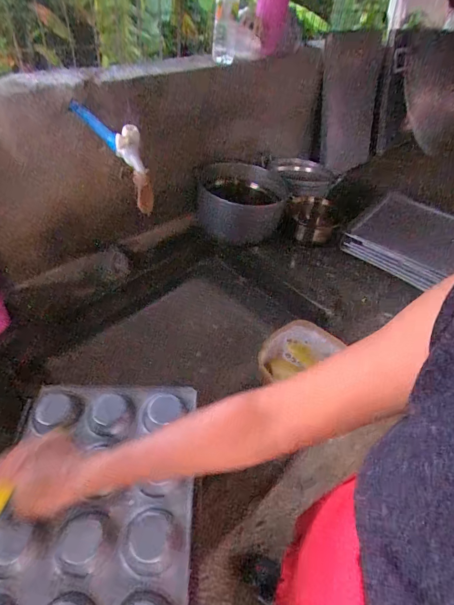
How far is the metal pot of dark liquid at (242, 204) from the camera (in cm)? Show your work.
Opposite edges: (196, 197), (288, 197)
Real size ≈ 26.5 cm
Size in pixels = 288 − 196 = 92 px
Focal length ≈ 350 px
Distance from the camera = focal length × real size / size in pixels = 350 × 26.5 / 92 = 100.8 cm
